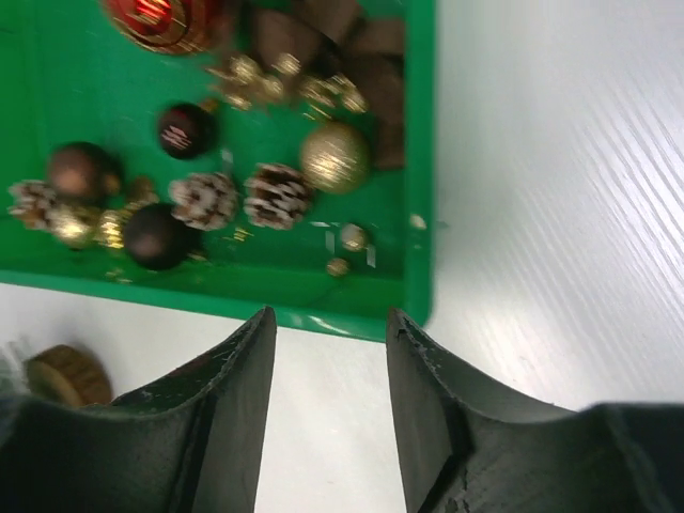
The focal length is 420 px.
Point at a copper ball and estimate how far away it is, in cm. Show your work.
Location: (81, 170)
Edges: (84, 142), (84, 203)
Apparent span = 203 - 142 = 61 px
True span ≈ 4.4 cm
Depth = focal length * true span / apparent span = 420 * 4.4 / 61 = 30.3 cm
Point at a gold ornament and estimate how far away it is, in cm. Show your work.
Location: (336, 154)
Edges: (335, 122), (335, 193)
Apparent span = 193 - 122 = 71 px
True span ≈ 3.7 cm
Depth = focal length * true span / apparent span = 420 * 3.7 / 71 = 21.9 cm
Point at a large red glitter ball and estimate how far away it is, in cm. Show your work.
Location: (162, 26)
Edges: (117, 27), (212, 27)
Apparent span = 212 - 117 = 95 px
True span ≈ 5.2 cm
Depth = focal length * true span / apparent span = 420 * 5.2 / 95 = 23.0 cm
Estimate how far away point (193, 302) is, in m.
0.239
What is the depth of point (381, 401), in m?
0.267
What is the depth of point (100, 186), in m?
0.305
